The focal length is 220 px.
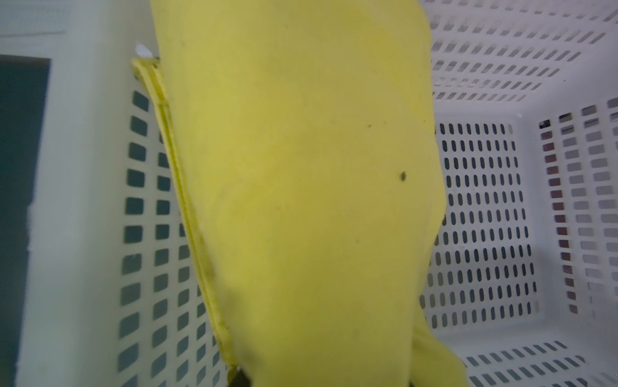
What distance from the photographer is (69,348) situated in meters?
0.07

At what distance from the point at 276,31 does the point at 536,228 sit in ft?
1.04

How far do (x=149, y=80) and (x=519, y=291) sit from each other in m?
0.35

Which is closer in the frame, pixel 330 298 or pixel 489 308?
pixel 330 298

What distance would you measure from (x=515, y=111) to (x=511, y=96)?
0.03m

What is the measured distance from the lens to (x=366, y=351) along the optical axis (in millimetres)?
72

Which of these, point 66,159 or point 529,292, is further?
point 529,292

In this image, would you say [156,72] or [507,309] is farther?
[507,309]

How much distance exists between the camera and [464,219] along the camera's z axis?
0.23 meters

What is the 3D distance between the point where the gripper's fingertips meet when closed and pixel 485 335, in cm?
22.4

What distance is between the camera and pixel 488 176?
237 millimetres

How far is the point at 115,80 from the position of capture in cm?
8.7

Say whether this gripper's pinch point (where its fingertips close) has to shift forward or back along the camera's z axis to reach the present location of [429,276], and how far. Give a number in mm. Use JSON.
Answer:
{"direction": "forward", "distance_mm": 127}

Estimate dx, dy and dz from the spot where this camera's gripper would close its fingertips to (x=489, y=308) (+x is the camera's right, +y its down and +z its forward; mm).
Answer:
(177, 61, 128)

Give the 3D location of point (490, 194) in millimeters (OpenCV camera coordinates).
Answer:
(194, 4, 234)

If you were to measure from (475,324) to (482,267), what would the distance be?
0.175 ft

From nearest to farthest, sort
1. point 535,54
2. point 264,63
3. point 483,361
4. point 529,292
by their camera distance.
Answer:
point 264,63 < point 535,54 < point 483,361 < point 529,292

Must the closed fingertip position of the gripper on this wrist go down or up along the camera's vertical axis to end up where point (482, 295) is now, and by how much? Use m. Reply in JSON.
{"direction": "down", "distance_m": 0.050}

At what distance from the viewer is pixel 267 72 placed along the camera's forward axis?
66 millimetres

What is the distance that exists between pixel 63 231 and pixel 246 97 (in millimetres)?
76

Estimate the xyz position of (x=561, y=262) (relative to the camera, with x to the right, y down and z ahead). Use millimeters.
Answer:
(255, 68, 220)

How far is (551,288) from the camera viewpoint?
225mm

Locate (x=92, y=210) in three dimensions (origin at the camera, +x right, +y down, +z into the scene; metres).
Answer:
(-0.081, 0.007, 0.080)

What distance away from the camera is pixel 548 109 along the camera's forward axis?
0.22m

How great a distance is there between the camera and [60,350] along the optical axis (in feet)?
0.24

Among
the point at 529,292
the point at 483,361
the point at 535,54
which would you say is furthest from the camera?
the point at 529,292

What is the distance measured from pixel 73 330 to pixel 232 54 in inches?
4.04
